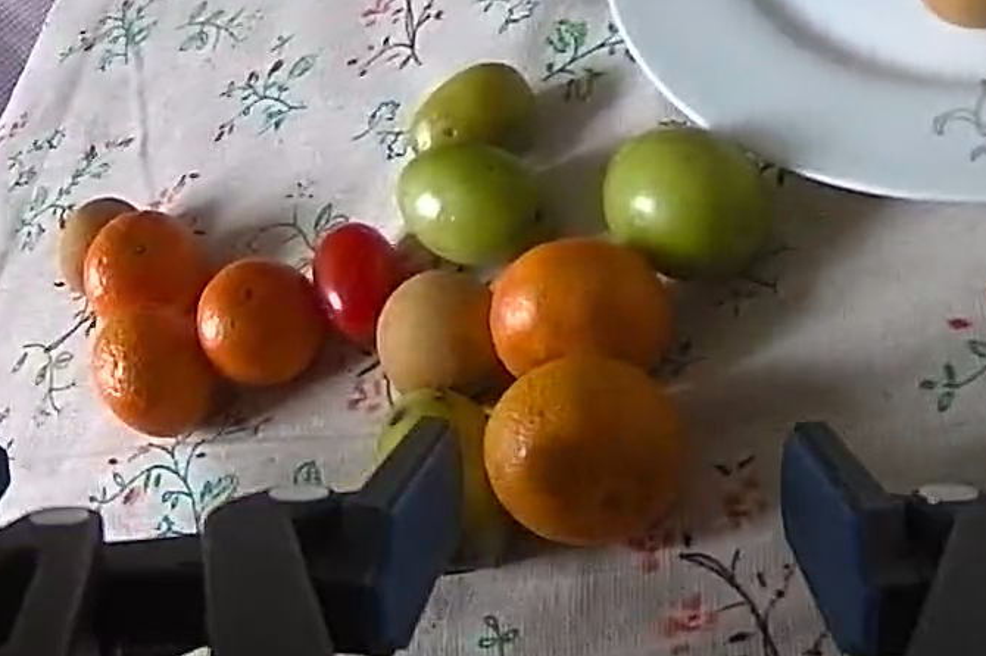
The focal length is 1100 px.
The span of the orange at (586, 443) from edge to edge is 33 mm.
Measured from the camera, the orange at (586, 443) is 171 mm away.
